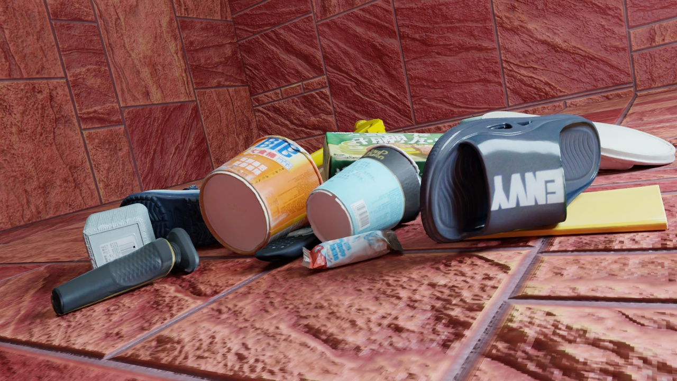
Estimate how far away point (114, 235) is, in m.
0.66
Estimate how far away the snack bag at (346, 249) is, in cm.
51.1
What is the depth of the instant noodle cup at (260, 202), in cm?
66.7
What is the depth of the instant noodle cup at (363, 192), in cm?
59.0
